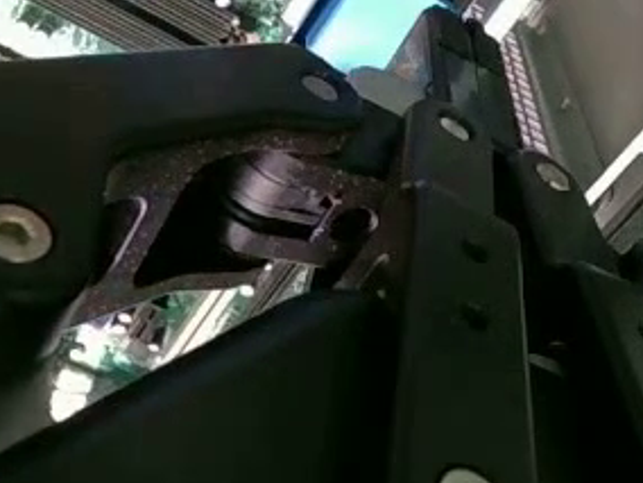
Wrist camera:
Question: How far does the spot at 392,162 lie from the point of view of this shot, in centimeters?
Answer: 11.7 cm

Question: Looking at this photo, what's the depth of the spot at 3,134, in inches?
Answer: 3.2 in

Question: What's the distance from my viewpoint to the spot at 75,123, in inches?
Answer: 3.4 in

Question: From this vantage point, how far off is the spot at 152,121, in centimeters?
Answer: 9.3 cm

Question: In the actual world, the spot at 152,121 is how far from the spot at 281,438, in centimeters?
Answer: 3.7 cm

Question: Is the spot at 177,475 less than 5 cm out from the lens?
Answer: Nope

